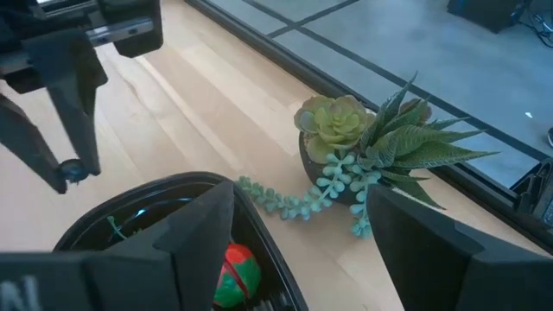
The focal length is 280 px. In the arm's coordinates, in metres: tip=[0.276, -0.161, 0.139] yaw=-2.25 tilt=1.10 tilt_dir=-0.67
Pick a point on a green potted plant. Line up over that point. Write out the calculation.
Green potted plant: at (364, 148)
Going straight down, the gripper lands at: (296, 288)
Error right in the image ~ 0.057 m
Error up in the image ~ 0.091 m
Image right, in the arm's axes = (cos(yaw), sin(yaw)) = (cos(-2.25), sin(-2.25)) = (-0.628, -0.778)
Image up, in the arm's axes = (-sin(yaw), cos(yaw)) = (0.778, -0.628)
Move = error right * image right + error up * image up = 0.057 * (-0.628, -0.778) + 0.091 * (0.778, -0.628) = (0.035, -0.101) m
New position = tip + move = (0.276, -0.161) + (0.035, -0.101) = (0.311, -0.262) m
Length of the move = sqrt(0.035**2 + (-0.101)**2) = 0.107 m
Lined up to begin with (within 0.02 m)? 0.107 >= 0.02, so no
